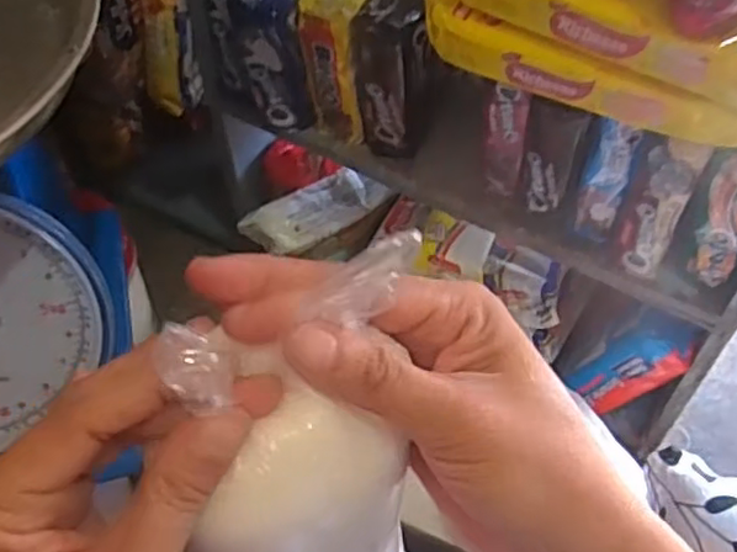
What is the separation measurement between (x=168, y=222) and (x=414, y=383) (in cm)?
102.9

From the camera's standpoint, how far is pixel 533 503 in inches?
8.53

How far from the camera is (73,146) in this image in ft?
3.565

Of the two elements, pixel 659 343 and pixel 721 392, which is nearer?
pixel 659 343

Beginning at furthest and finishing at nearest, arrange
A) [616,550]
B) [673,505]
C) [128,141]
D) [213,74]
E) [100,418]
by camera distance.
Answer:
[128,141], [213,74], [673,505], [616,550], [100,418]

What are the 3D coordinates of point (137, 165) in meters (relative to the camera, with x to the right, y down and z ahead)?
(-0.333, -0.160, 1.125)

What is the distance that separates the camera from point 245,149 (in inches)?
35.43

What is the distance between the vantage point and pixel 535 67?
0.523 meters

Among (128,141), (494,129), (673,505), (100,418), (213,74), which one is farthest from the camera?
(128,141)

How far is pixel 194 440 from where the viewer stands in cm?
20.3

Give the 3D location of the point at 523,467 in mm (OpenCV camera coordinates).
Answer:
(43, 53, 214)

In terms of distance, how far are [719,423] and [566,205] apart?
1.425 ft

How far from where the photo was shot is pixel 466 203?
737 millimetres

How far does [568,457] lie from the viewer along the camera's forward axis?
0.217 meters

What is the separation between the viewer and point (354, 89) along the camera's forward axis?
71.1 cm

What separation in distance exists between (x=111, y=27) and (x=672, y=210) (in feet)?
1.736

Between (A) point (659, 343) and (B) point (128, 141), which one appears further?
(B) point (128, 141)

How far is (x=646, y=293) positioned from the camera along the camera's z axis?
0.681 meters

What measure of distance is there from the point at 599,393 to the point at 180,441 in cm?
68.4

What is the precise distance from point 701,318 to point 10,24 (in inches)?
23.29

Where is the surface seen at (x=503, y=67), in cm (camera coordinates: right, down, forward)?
(9.6, -14.8, 53.9)

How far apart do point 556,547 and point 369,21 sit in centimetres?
51.9

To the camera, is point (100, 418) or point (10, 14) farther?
point (10, 14)
